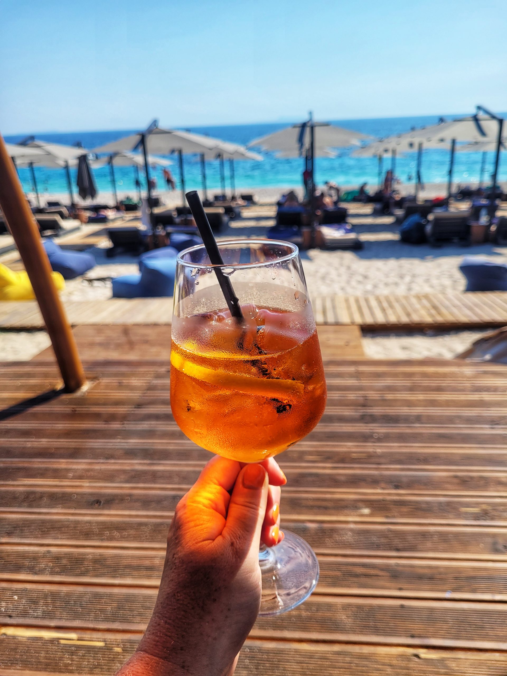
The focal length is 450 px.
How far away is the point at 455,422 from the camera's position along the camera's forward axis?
172 centimetres

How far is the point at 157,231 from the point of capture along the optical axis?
1330 centimetres

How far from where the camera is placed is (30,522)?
1.34 meters

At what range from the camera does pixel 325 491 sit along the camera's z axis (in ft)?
4.57

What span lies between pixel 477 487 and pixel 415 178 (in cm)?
4489

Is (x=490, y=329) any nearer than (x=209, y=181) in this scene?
Yes

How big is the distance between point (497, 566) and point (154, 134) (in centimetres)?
1477

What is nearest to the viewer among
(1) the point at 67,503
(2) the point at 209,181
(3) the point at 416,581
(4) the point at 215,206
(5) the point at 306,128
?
(3) the point at 416,581

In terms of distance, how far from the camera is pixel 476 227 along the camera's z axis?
11.8m

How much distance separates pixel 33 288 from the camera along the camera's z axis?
2.04 meters

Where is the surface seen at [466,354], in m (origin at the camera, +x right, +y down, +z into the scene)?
(1.78, 0.14, 3.74)

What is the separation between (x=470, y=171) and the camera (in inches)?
2061

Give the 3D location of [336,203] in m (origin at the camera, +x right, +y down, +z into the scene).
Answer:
(3.47, -5.65, 18.89)

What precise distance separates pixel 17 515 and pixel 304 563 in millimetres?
880

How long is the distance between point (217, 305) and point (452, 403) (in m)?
1.30

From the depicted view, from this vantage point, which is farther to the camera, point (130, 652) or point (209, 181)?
point (209, 181)

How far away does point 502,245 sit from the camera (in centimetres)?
1168

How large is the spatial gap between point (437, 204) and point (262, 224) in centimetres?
613

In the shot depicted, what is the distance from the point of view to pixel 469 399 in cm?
188

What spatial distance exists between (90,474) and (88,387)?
2.31 feet

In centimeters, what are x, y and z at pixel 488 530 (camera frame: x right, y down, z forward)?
(64, 52, 122)

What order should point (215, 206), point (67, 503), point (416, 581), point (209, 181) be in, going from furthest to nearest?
point (209, 181) → point (215, 206) → point (67, 503) → point (416, 581)
